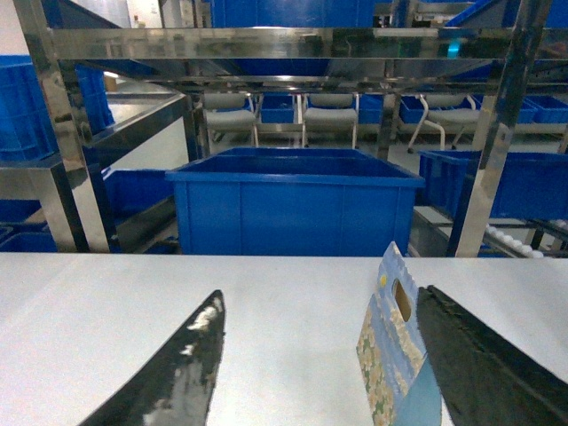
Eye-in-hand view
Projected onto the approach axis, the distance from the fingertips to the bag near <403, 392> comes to 11cm.
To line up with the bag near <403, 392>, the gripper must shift right.
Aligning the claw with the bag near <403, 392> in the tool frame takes 9cm to the right and 20cm down.
